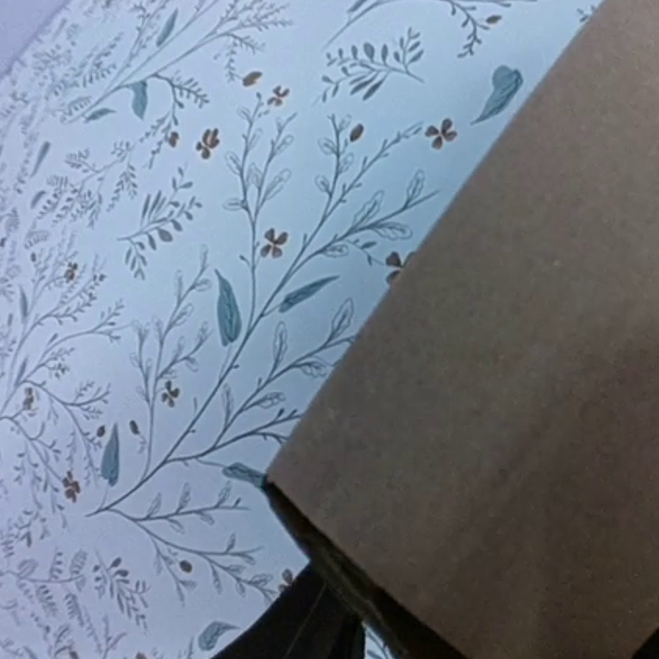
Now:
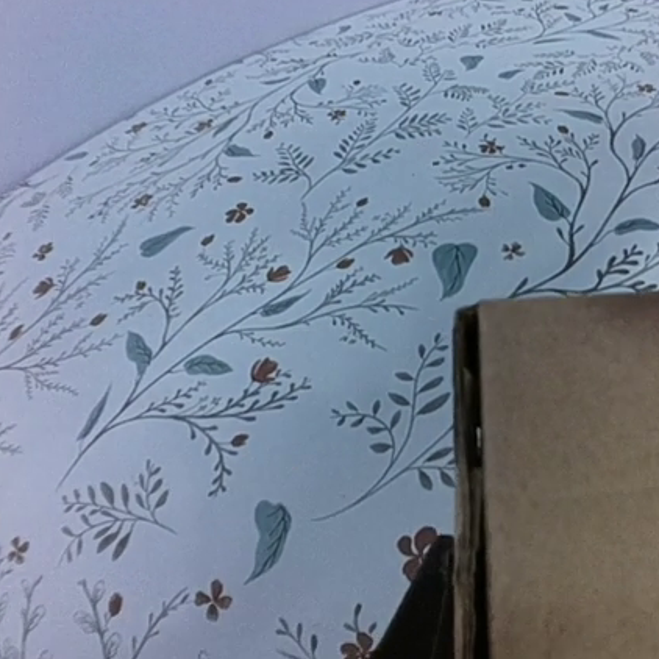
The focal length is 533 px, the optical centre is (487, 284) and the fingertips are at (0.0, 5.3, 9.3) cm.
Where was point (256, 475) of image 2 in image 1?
[502, 46]
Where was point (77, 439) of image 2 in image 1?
[347, 12]
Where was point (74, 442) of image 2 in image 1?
[343, 14]
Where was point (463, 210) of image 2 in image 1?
out of view
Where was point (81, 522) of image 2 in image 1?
[341, 72]
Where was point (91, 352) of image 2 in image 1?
out of view
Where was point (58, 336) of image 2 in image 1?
out of view
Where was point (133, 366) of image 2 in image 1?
out of view
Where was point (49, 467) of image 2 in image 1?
[317, 31]
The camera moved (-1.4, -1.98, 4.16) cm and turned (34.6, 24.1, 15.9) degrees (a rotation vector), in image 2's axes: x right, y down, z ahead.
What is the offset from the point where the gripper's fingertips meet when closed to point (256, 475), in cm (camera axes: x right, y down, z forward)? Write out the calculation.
In image 1: (502, 46)
Lens distortion: too large to triangulate
Depth by eye ~ 15.9 cm
Right of the camera ~ -7.7 cm
Down from the camera ~ 6.4 cm
Offset = (right, down, depth) - fingertips = (-7.7, 6.4, 15.9) - (0.0, 5.3, 9.3) = (-7.7, 1.1, 6.6) cm
Between the fingers? no
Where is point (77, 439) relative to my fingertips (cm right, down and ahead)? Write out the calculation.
In image 1: (347, 12)
Lens distortion: too large to triangulate
Depth by eye ~ 16.4 cm
Right of the camera ~ -16.4 cm
Down from the camera ~ 6.2 cm
Offset = (right, down, depth) - fingertips = (-16.4, 6.2, 16.4) - (0.0, 5.3, 9.3) = (-16.4, 0.9, 7.1) cm
Between the fingers? no
